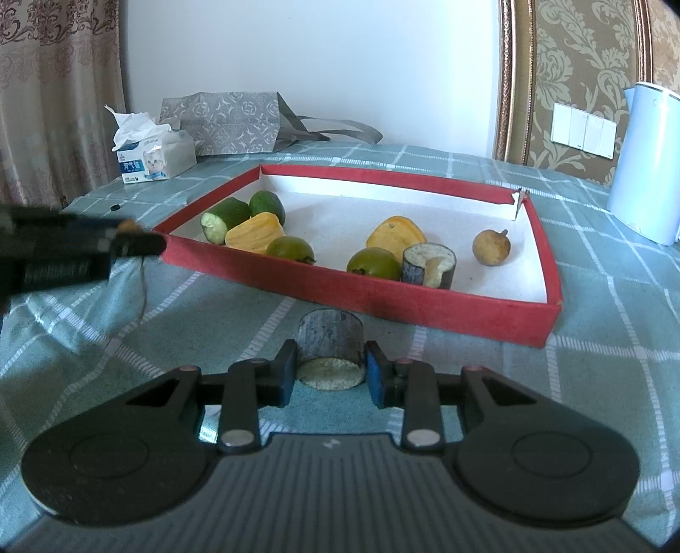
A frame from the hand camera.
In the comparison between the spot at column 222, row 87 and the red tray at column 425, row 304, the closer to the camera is the red tray at column 425, row 304.
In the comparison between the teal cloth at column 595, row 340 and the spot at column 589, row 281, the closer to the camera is the teal cloth at column 595, row 340.
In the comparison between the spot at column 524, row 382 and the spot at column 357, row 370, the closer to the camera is the spot at column 357, row 370.
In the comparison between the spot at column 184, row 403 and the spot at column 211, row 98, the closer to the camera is the spot at column 184, row 403.
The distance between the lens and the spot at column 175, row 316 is 206 millimetres.
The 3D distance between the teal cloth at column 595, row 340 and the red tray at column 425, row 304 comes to 138 millimetres.
